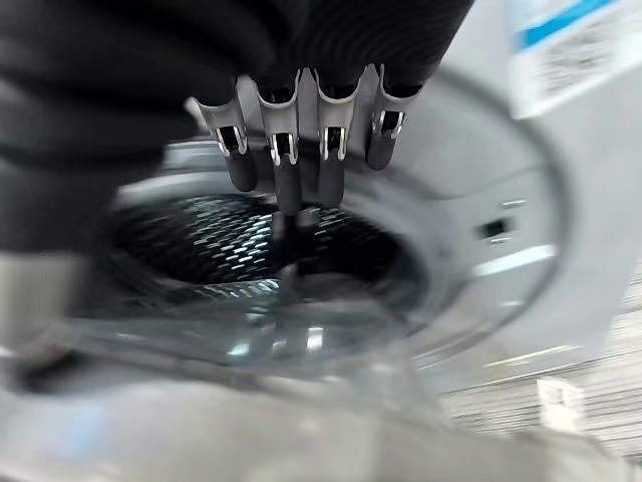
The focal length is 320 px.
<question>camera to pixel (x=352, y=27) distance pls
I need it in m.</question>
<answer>0.062 m</answer>
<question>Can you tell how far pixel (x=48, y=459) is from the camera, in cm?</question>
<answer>15.8 cm</answer>
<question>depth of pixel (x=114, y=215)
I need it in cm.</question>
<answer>16.3 cm</answer>
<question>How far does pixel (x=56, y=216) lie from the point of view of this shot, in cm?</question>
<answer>7.5 cm</answer>
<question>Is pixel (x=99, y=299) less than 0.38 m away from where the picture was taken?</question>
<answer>yes</answer>
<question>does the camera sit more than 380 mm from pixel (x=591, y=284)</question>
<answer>no</answer>
